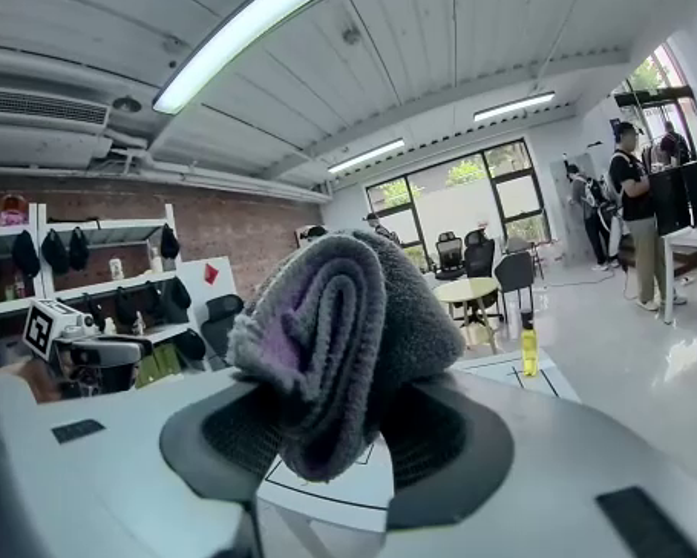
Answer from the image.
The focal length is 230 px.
how far away is point (229, 287) from the camera in this shot
(Unit: metres)
2.13 meters
how far away is point (451, 224) from the camera in this shot
(Unit: metres)
4.62 meters
how far away is point (209, 319) from the camera in this shot
(Unit: metres)
1.71 meters
how far away is point (478, 169) from the camera in this shot
(Unit: metres)
4.14 meters
how far away is point (379, 147) from the camera in this shot
(Unit: metres)
2.93 meters
